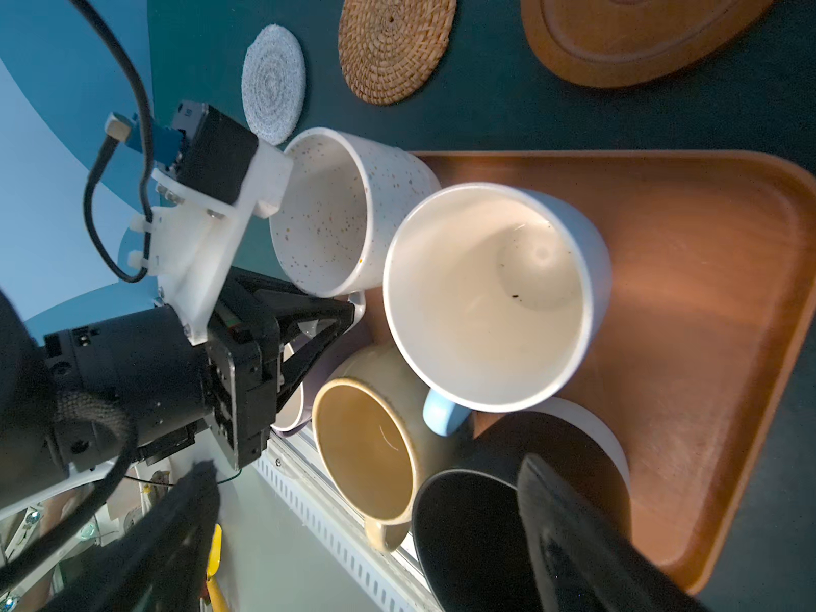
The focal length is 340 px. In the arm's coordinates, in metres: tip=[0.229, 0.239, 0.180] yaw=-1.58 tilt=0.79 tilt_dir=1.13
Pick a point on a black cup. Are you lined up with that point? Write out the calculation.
Black cup: pixel (468, 530)
Going straight down, the gripper lands at: (463, 393)
Offset right in the picture ≈ -0.007 m
Offset up in the picture ≈ -0.087 m
Picture right, in the arm's axes = (cos(yaw), sin(yaw)) = (cos(-1.58), sin(-1.58)) = (-0.009, -1.000)
Picture up, in the arm's axes = (-sin(yaw), cos(yaw)) = (1.000, -0.009)
Move = offset right × picture right + offset up × picture up = -0.007 × (-0.009, -1.000) + (-0.087) × (1.000, -0.009) = (-0.087, 0.008) m
New position = tip + move = (0.229, 0.239) + (-0.087, 0.008) = (0.142, 0.247) m
Distance to move = √((-0.087)² + 0.008²) = 0.087 m
Lined up (within 0.02 m)? 0.087 ≥ 0.02, so no
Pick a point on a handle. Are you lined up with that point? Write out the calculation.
Handle: pixel (444, 415)
Going straight down, the gripper lands at: (463, 393)
Offset right in the picture ≈ -0.013 m
Offset up in the picture ≈ -0.018 m
Picture right, in the arm's axes = (cos(yaw), sin(yaw)) = (cos(-1.58), sin(-1.58)) = (-0.009, -1.000)
Picture up, in the arm's axes = (-sin(yaw), cos(yaw)) = (1.000, -0.009)
Move = offset right × picture right + offset up × picture up = -0.013 × (-0.009, -1.000) + (-0.018) × (1.000, -0.009) = (-0.018, 0.013) m
New position = tip + move = (0.229, 0.239) + (-0.018, 0.013) = (0.211, 0.252) m
Distance to move = √((-0.018)² + 0.013²) = 0.022 m
Lined up (within 0.02 m)? 0.022 ≥ 0.02, so no
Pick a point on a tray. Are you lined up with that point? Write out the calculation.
Tray: pixel (720, 226)
Going straight down, the gripper lands at: (463, 393)
Offset right in the picture ≈ 0.073 m
Offset up in the picture ≈ 0.063 m
Picture right, in the arm's axes = (cos(yaw), sin(yaw)) = (cos(-1.58), sin(-1.58)) = (-0.009, -1.000)
Picture up, in the arm's axes = (-sin(yaw), cos(yaw)) = (1.000, -0.009)
Move = offset right × picture right + offset up × picture up = 0.073 × (-0.009, -1.000) + 0.063 × (1.000, -0.009) = (0.062, -0.074) m
New position = tip + move = (0.229, 0.239) + (0.062, -0.074) = (0.291, 0.165) m
Distance to move = √(0.062² + (-0.074)²) = 0.097 m
Lined up (within 0.02 m)? 0.097 ≥ 0.02, so no
